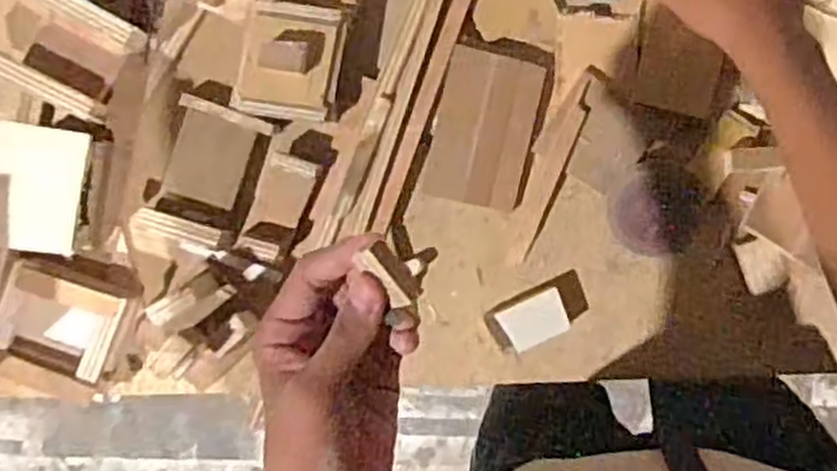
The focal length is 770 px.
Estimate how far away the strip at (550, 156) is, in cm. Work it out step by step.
Endpoints: (586, 69), (513, 266)
Physical size ≈ 18.5 cm
Size in pixels = √((586 − 513)² + (266 − 69)²) = 210 px
Distance from the camera = focal length × physical size / size in pixels = 770 × 18.5 / 210 = 67.8 cm
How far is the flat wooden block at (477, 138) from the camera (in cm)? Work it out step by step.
Endpoints: (508, 50), (468, 205)
Physical size ≈ 14.0 cm
Size in pixels = √((508 − 468)² + (205 − 50)²) = 160 px
Distance from the camera = focal length × physical size / size in pixels = 770 × 14.0 / 160 = 67.4 cm
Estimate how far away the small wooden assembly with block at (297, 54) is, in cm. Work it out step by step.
Endpoints: (300, 4), (279, 118)
Physical size ≈ 9.9 cm
Size in pixels = √((300 − 279)² + (118 − 4)²) = 116 px
Distance from the camera = focal length × physical size / size in pixels = 770 × 9.9 / 116 = 65.7 cm
